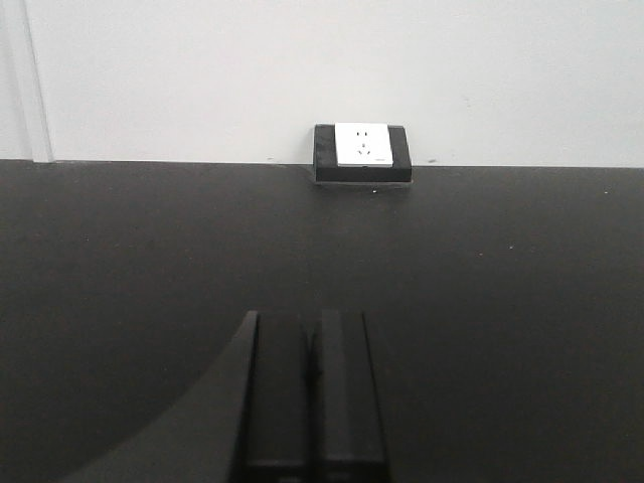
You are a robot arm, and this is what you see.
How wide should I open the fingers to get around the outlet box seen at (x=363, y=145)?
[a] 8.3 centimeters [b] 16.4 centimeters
a

